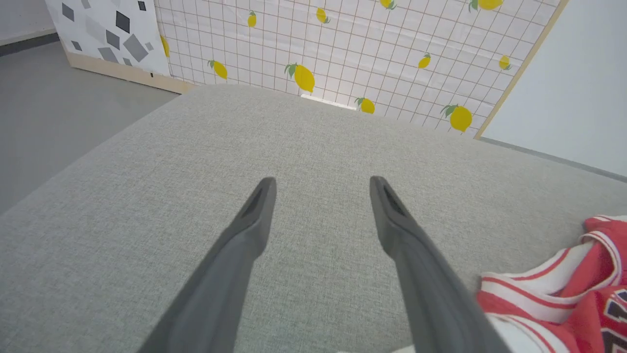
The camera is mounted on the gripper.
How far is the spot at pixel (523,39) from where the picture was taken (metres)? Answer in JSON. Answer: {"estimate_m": 0.672}
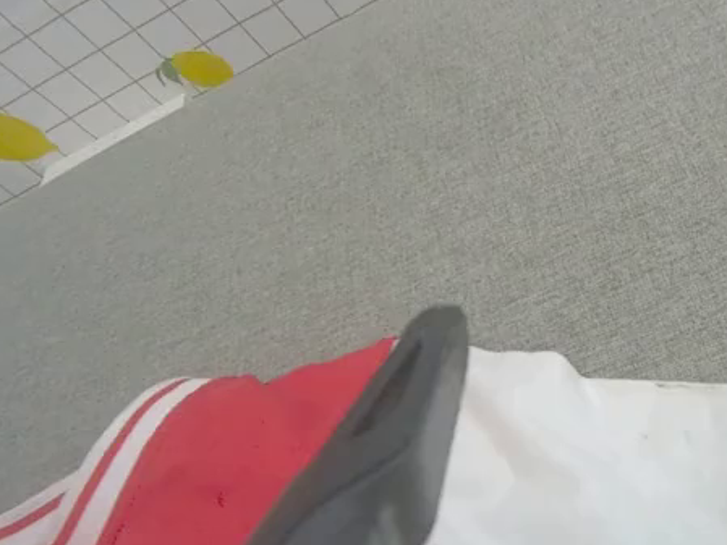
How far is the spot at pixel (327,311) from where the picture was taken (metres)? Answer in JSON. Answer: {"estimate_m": 0.288}
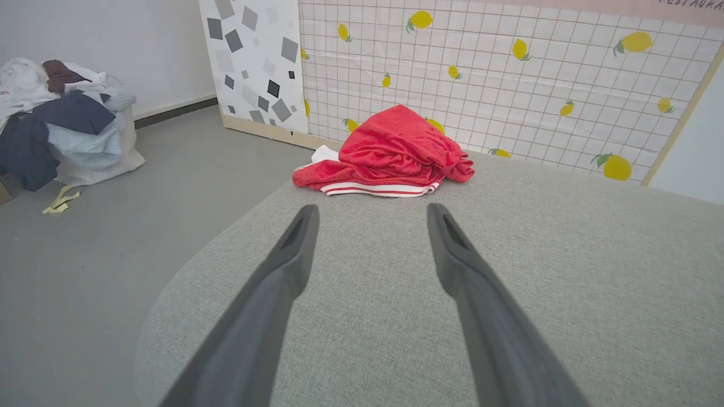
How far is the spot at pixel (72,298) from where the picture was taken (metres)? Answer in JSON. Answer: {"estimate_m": 0.619}
